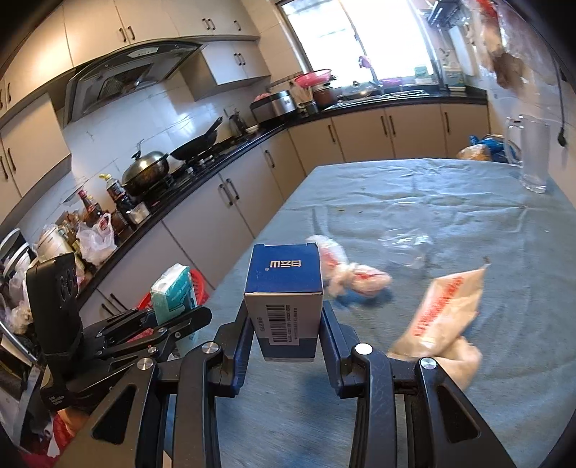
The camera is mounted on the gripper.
If the two objects switched spots, which would shift left in the camera's view, the tissue pack or the crumpled wrapper?
the crumpled wrapper
I want a half-size crop that excludes the part of the tan printed bag at (x=446, y=309). Which half do I discard, right or left?
right
Which way should the wrist shift in the image, right or left, to go from hovering above the crumpled wrapper to hovering above the tissue pack?
left
If the camera pans right, will the tan printed bag at (x=446, y=309) drift toward the middle of the frame?
yes
